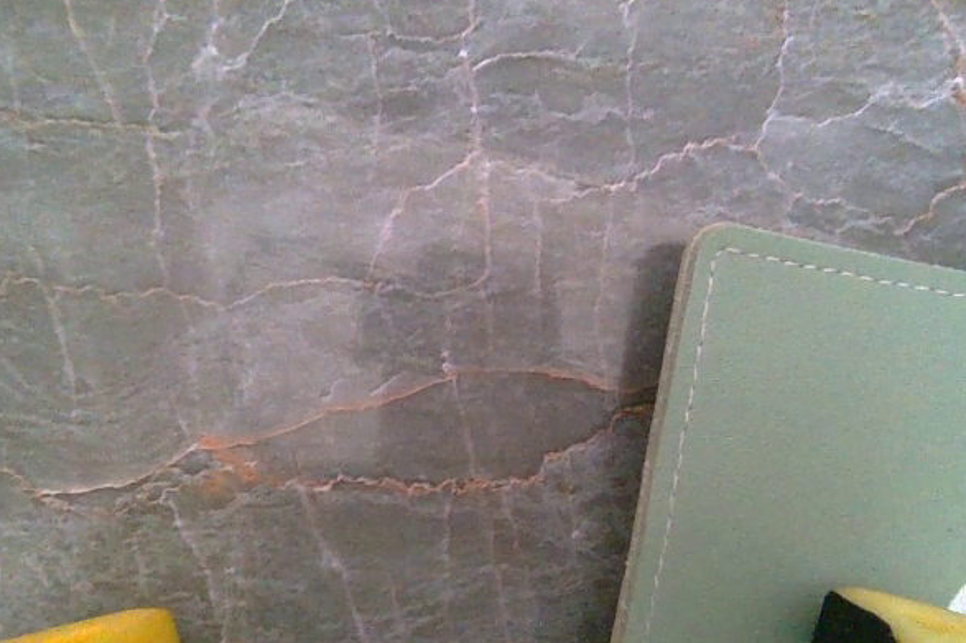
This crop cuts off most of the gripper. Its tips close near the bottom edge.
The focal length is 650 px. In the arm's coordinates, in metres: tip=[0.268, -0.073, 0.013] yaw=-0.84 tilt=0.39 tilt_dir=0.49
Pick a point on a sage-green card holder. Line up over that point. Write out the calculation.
Sage-green card holder: pixel (836, 439)
Spot straight below the gripper: (492, 610)
Gap right in the image ≈ 0.050 m
Gap up in the image ≈ 0.025 m
Image right, in the arm's axes = (cos(yaw), sin(yaw)) = (cos(-0.84), sin(-0.84)) = (0.667, -0.745)
Image up, in the arm's axes = (-sin(yaw), cos(yaw)) = (0.745, 0.667)
Move = gap right · image right + gap up · image up = 0.050 · (0.667, -0.745) + 0.025 · (0.745, 0.667) = (0.052, -0.021) m
New position = tip + move = (0.268, -0.073) + (0.052, -0.021) = (0.320, -0.094) m
Distance to move = √(0.052² + (-0.021)²) = 0.056 m
Lined up to begin with (within 0.02 m)? 0.056 ≥ 0.02, so no
